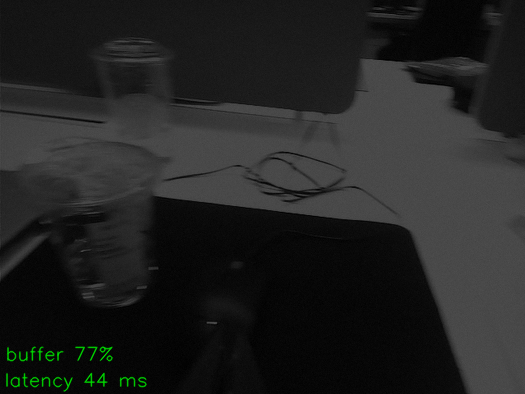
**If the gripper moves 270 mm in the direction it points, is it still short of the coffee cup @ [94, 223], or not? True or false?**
false

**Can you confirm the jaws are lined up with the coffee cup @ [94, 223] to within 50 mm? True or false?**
false

